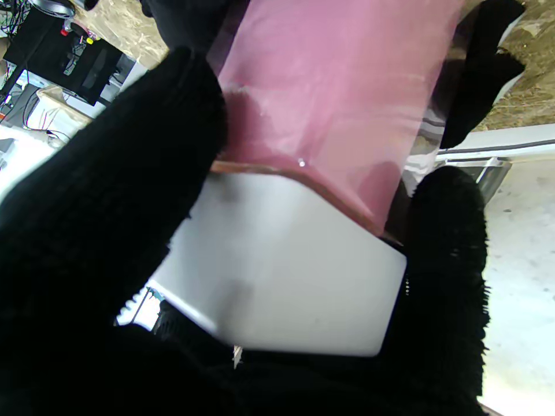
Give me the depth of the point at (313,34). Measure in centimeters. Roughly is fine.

7 centimetres.

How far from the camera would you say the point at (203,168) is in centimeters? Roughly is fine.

7 centimetres.

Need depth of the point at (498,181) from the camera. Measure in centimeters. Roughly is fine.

45 centimetres.

